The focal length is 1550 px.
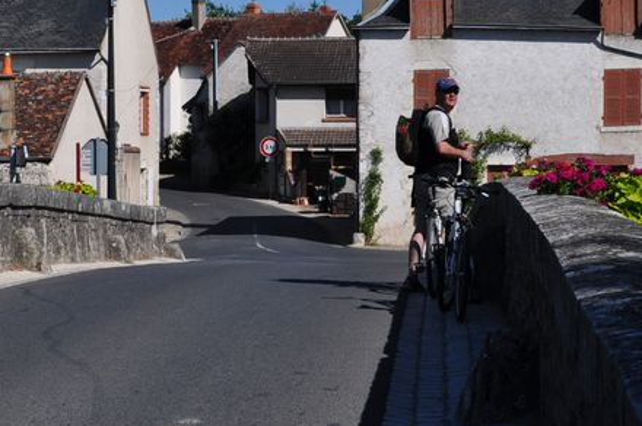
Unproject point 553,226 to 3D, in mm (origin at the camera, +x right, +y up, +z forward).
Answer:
(1199, -70, 8009)

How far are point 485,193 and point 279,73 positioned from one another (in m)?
51.9

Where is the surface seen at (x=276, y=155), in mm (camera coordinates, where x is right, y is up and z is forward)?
(-1858, 2410, 64580)

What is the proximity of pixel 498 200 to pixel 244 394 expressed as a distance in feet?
16.7

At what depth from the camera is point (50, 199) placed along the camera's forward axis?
1819 cm

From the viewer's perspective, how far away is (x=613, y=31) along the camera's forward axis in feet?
143

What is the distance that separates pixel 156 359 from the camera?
902 centimetres

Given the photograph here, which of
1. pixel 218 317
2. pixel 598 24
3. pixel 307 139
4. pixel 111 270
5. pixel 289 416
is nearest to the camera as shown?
pixel 289 416

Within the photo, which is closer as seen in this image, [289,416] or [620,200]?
[289,416]

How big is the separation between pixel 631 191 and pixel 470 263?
1655mm

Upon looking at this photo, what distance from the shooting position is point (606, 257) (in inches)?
250

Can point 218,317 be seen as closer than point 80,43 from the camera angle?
Yes

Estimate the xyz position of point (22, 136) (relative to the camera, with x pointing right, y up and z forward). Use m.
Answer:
(-6.85, 1.76, 35.40)

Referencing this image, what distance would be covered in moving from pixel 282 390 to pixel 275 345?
1.60 m

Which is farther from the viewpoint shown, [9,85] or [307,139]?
[307,139]

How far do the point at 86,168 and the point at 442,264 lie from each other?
24788mm

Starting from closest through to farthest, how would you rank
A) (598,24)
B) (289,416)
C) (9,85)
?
1. (289,416)
2. (9,85)
3. (598,24)

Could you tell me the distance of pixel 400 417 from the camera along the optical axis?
302 inches

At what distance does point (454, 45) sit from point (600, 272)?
38326 millimetres

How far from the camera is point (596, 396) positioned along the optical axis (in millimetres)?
4524

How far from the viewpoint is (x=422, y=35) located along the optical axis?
43660mm

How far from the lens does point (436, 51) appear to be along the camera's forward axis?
143 ft

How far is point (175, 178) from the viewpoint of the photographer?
255 ft
